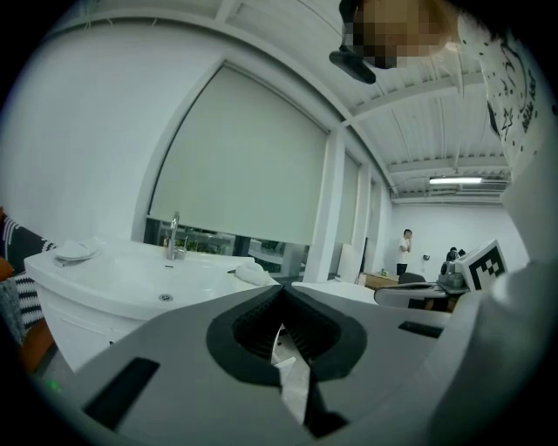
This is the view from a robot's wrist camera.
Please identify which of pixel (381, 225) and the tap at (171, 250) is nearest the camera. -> the tap at (171, 250)
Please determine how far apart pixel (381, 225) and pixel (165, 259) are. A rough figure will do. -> 12 ft
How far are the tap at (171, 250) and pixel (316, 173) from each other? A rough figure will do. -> 5 ft
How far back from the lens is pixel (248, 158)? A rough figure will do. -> 3 ft
